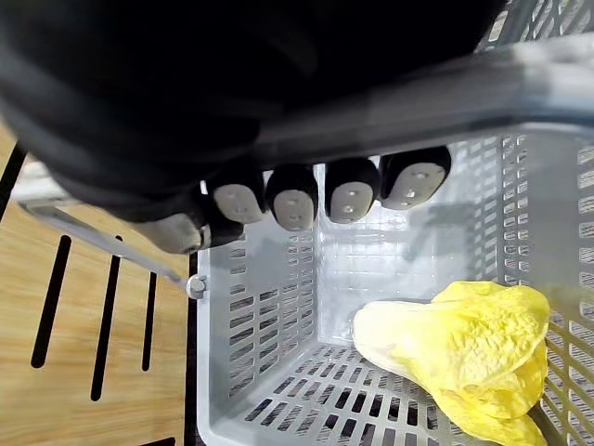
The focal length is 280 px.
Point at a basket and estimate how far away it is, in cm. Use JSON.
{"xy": [285, 380], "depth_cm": 27.3}
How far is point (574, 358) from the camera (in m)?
0.17
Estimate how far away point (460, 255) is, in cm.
31.1
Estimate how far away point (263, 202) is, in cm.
8.9
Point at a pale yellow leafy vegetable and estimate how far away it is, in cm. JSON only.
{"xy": [471, 346], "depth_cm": 21.4}
